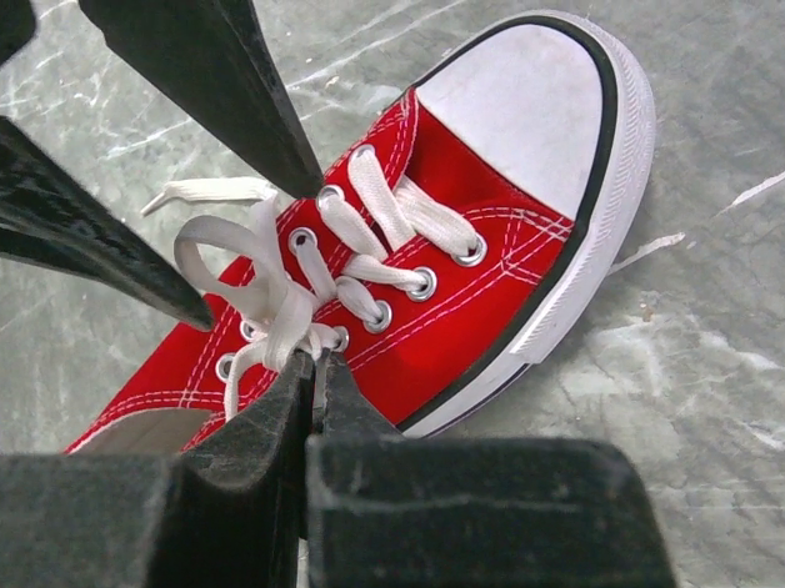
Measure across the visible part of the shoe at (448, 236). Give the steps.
Physical span ~ 18.1 cm
Edges: (110, 402), (653, 137)
Span in the image = sqrt((653 - 110)**2 + (402 - 137)**2) = 604 px
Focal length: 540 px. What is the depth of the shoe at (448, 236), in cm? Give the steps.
Depth = focal length * physical span / span in the image = 540 * 18.1 / 604 = 16.2 cm
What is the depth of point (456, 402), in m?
0.156
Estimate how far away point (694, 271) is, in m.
0.158
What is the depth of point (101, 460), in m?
0.033
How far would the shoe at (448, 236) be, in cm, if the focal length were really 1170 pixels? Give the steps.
Depth = focal length * physical span / span in the image = 1170 * 18.1 / 604 = 35.1 cm
